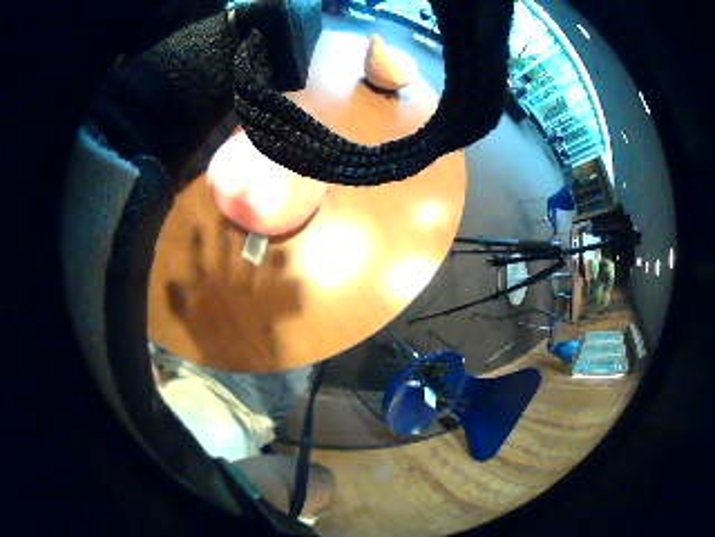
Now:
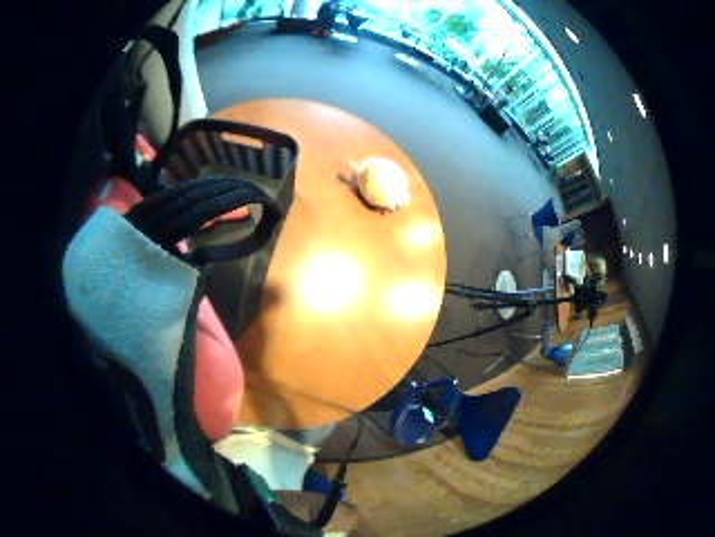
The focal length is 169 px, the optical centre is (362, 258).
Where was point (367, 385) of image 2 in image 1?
[353, 308]
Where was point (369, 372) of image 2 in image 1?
[359, 284]
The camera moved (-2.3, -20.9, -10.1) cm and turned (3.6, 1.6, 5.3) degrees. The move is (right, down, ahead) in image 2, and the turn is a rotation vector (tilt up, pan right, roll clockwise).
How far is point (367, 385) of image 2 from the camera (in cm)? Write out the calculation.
In image 1: (353, 308)
Lens distortion: too large to triangulate
Depth by eye: about 33.2 cm
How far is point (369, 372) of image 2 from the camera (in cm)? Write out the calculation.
In image 1: (359, 284)
Lens distortion: too large to triangulate
Depth by eye: about 34.1 cm
